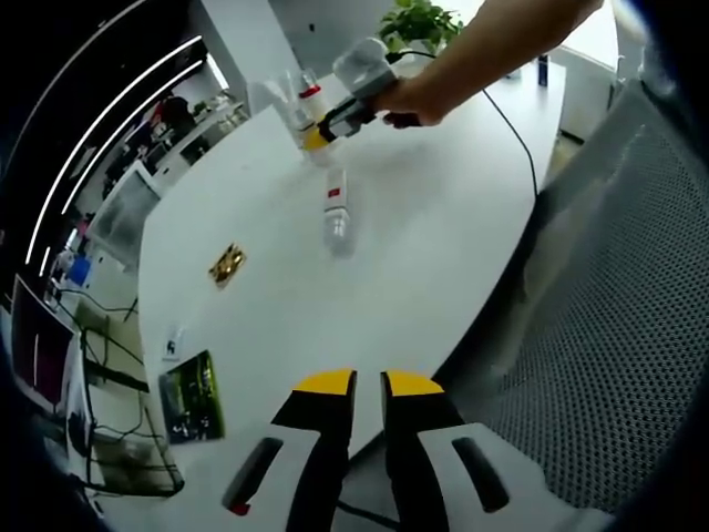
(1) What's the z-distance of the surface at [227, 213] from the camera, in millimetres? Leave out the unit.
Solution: 410
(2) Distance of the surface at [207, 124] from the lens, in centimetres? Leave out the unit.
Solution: 182.4
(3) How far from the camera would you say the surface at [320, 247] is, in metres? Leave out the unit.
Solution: 0.283
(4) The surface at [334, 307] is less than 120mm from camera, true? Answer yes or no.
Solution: no
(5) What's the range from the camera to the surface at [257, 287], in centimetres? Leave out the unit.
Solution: 28.0
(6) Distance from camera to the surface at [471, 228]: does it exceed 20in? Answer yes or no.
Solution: no
